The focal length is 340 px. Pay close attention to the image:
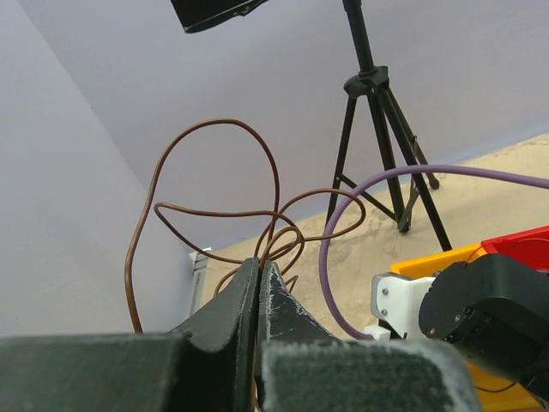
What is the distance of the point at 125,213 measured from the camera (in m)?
0.648

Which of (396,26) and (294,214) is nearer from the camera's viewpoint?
(396,26)

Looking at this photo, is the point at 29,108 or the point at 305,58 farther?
the point at 305,58

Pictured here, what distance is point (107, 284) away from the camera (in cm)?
53.4

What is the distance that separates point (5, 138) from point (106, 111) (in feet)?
0.797

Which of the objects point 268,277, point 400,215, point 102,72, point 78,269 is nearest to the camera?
point 268,277

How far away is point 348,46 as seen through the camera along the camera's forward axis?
2.048ft

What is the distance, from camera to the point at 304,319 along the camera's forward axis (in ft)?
0.261

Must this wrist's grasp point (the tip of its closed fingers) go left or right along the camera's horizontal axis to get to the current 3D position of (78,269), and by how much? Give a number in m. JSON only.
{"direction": "left", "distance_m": 0.288}

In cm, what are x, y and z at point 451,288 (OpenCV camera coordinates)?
(11.0, 5.1, 21.3)

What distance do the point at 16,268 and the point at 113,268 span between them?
171mm

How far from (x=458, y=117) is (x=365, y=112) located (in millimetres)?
202

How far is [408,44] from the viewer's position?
631 mm

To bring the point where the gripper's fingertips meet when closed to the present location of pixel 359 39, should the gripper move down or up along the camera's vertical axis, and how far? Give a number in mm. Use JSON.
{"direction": "up", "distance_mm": 243}

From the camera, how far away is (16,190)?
1.418 feet

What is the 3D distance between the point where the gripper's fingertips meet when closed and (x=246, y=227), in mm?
666

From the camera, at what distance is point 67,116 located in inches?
22.83

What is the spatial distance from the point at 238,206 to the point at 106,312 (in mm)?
363

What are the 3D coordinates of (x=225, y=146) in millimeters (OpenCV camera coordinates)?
(-117, -133, 713)

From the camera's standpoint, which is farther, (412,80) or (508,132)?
(508,132)

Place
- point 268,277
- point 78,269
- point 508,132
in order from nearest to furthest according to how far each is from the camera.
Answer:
point 268,277 → point 78,269 → point 508,132

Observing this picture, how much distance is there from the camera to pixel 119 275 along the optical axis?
1.867ft

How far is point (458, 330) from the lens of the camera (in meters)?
0.192

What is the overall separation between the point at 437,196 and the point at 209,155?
477mm

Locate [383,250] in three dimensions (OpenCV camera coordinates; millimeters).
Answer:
(187, 74, 601)

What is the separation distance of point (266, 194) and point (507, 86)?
55.2 cm

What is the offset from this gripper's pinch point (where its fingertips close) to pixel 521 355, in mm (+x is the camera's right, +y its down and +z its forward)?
(146, 59, 40)
